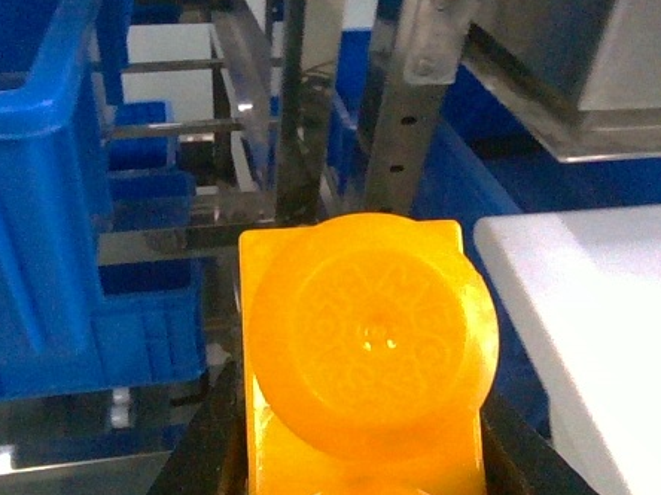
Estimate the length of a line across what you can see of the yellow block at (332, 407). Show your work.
True span ~ 2.8 cm
Endpoints: (247, 410), (482, 402)
Span in the image = sqrt((482 - 247)**2 + (410 - 402)**2) = 235 px
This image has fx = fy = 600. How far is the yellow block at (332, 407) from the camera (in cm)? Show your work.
Distance from the camera = focal length * true span / span in the image = 600 * 2.8 / 235 = 7.1 cm
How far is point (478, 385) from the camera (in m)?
0.068
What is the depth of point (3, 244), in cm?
28.8
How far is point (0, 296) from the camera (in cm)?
30.9
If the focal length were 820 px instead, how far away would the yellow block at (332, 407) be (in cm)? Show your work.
Distance from the camera = focal length * true span / span in the image = 820 * 2.8 / 235 = 9.8 cm
